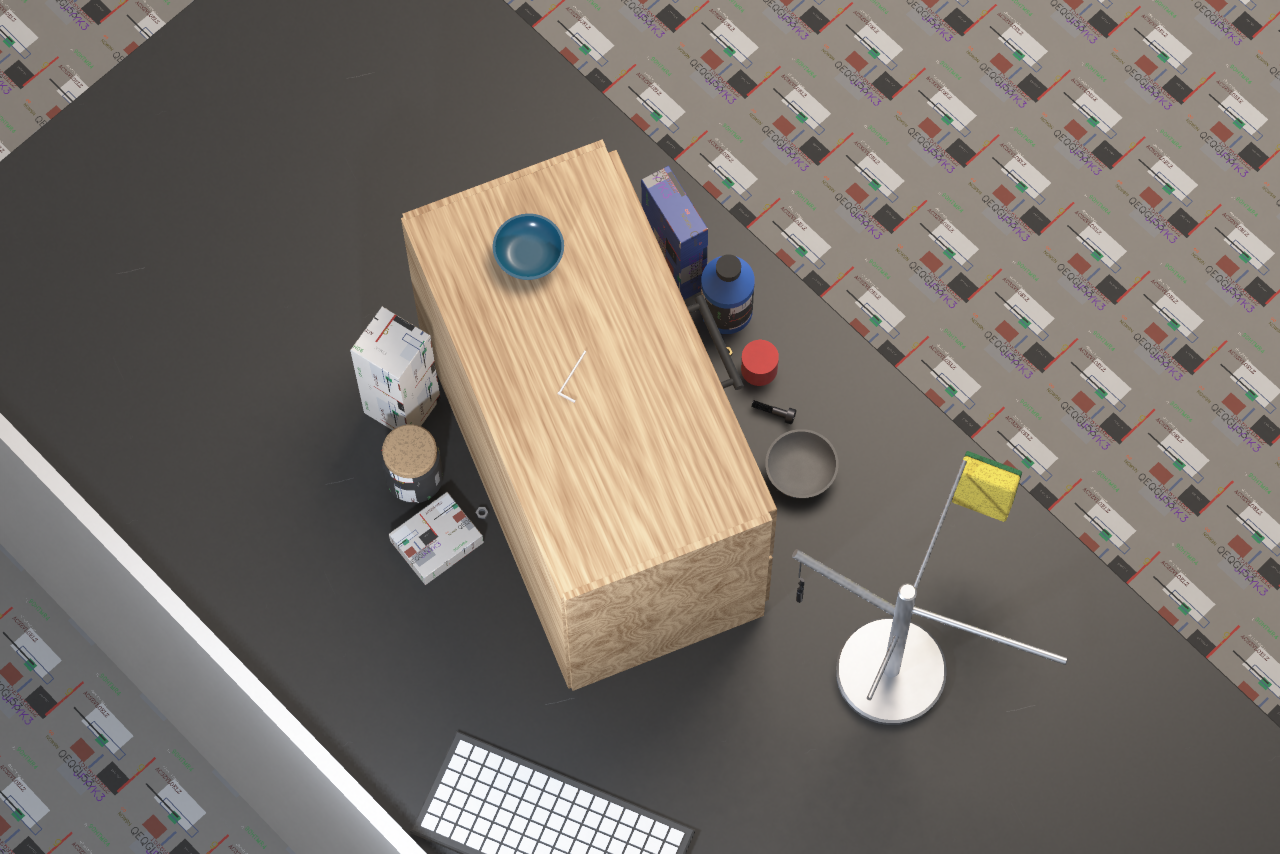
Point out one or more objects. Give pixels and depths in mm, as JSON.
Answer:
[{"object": "bowl", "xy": [801, 463], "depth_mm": 4256}, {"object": "bolt", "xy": [776, 411], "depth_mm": 4269}]

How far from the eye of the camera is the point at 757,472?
12.802ft

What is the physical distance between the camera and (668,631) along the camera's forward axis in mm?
4097

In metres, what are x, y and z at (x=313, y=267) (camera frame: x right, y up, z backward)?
(-0.400, 0.195, -4.354)

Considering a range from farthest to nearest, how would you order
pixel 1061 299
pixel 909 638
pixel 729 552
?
pixel 1061 299, pixel 909 638, pixel 729 552

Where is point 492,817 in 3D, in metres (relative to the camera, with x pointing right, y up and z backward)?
(-0.170, -0.449, -4.091)

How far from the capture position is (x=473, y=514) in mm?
4240

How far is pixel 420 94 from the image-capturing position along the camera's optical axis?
14.553ft

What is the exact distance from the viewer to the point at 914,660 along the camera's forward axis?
163.70 inches

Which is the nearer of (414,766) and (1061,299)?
(414,766)

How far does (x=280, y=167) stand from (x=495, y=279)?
0.537 metres

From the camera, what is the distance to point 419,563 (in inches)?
164.93

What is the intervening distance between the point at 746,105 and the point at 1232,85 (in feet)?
2.336

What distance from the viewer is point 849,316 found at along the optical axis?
16.661 feet

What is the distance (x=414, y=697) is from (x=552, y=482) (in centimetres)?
40.9

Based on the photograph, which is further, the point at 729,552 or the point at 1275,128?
the point at 1275,128

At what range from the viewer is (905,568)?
421.3 cm

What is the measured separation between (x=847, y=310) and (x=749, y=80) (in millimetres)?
389
